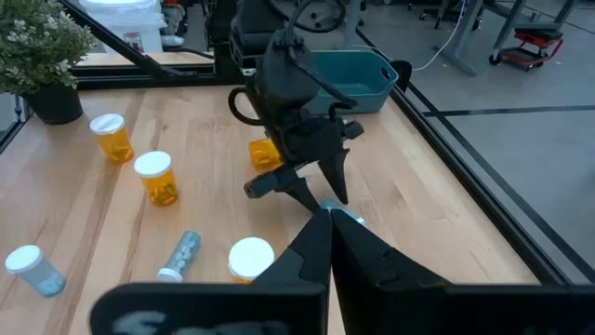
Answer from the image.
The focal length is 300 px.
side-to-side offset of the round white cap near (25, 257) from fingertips That's 271 millimeters left.
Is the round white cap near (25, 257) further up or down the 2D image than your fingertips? The round white cap near (25, 257) is further down in the 2D image.
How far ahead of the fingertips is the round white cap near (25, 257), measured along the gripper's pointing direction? 140 millimeters.
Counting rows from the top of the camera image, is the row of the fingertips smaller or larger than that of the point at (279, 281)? The row number is smaller for the fingertips.
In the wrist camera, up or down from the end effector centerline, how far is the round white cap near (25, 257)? Around 123 millimeters down, I think.
